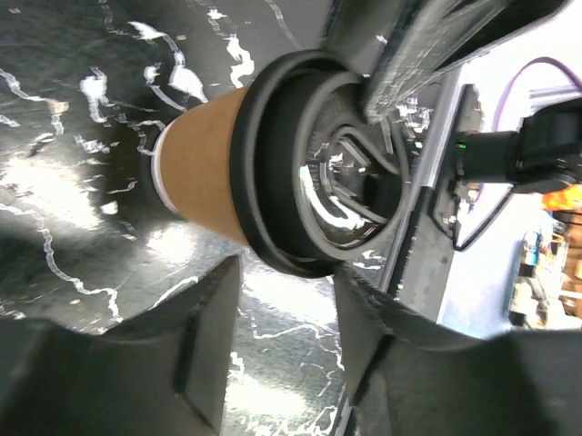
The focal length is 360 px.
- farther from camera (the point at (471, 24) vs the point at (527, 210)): the point at (527, 210)
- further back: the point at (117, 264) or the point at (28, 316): the point at (117, 264)
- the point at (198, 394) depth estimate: 82 mm
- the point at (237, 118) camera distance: 113 mm
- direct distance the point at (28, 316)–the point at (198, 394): 117 mm
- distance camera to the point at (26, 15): 144 mm
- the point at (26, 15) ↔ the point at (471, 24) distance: 174 mm
